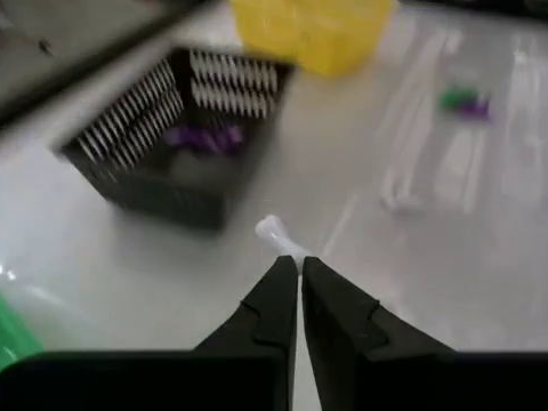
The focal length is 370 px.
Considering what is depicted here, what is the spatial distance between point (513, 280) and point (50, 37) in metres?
2.93

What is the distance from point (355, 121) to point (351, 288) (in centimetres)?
26.6

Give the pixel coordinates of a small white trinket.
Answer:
(274, 235)

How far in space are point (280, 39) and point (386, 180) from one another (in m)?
0.20

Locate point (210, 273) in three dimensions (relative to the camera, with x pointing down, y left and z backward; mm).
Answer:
(40, 38, -217)

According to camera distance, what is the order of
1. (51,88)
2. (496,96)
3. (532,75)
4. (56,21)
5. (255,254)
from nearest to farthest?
(255,254) → (51,88) → (496,96) → (532,75) → (56,21)

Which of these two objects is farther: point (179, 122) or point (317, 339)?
point (179, 122)

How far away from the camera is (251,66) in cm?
29.5

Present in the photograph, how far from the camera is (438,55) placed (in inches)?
16.52

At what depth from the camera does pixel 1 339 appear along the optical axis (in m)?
0.18

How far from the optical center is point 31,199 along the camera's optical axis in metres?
0.26

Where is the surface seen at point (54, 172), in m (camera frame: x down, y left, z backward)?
(-0.024, 0.166, -0.274)

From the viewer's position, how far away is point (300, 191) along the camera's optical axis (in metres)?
0.27

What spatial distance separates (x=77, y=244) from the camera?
22.9 cm

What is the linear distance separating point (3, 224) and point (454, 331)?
0.28 m

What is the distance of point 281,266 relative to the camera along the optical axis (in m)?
0.10

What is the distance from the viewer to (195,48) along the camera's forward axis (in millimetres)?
300

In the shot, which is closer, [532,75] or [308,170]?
[308,170]
